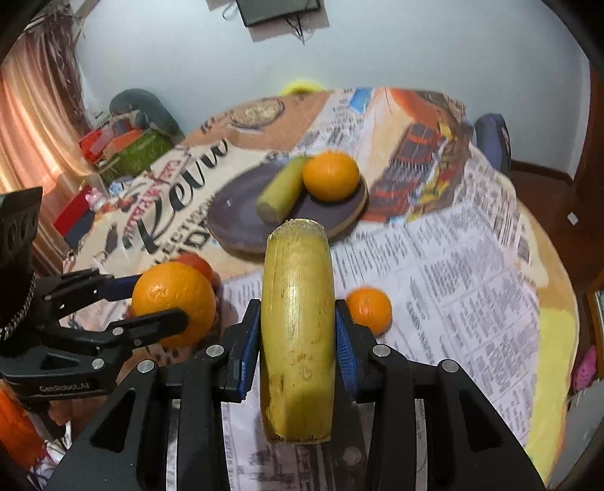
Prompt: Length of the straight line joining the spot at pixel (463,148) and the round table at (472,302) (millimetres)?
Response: Best guess: 286 mm.

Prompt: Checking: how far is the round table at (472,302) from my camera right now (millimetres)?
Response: I'd say 147 mm.

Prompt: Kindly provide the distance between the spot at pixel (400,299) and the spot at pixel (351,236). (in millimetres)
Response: Approximately 80 mm.

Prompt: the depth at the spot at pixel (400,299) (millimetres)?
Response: Somewhere near 169 mm.

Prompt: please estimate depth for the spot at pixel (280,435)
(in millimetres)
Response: 74 mm.

